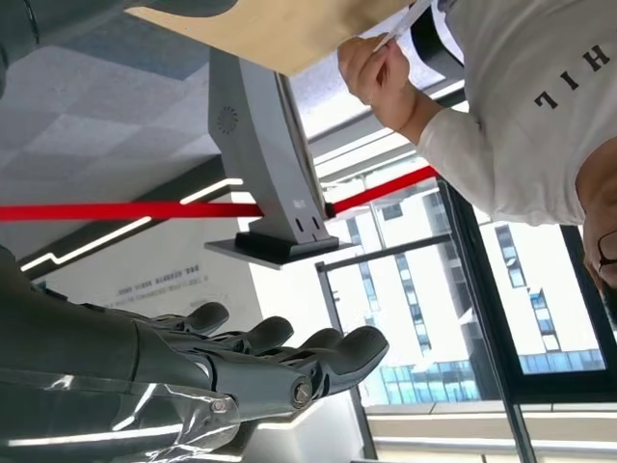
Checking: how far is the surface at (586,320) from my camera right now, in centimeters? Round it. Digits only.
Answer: 325
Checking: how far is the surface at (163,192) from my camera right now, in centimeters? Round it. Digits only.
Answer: 387
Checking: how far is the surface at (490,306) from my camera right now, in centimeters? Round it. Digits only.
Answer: 352
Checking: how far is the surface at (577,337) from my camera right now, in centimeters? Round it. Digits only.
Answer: 327
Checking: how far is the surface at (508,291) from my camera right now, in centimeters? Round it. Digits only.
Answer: 350
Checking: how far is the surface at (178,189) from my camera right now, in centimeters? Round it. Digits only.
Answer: 377
